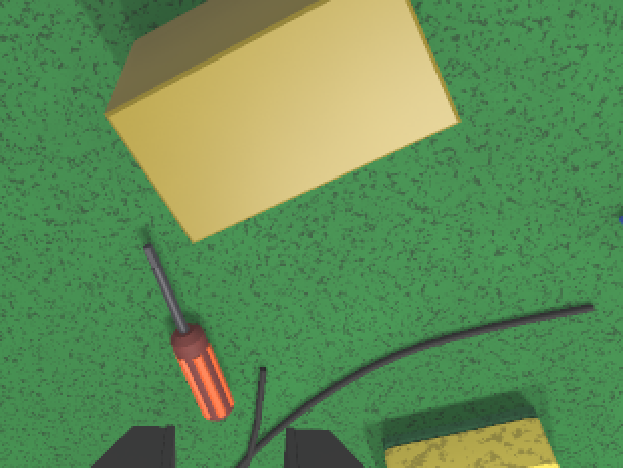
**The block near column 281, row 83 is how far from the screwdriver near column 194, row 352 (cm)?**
15.1 cm

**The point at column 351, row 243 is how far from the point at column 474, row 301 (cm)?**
6.2 cm

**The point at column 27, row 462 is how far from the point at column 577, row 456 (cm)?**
27.3 cm

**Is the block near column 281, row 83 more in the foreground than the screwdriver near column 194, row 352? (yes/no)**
Yes

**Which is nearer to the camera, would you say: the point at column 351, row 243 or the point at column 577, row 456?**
The point at column 351, row 243

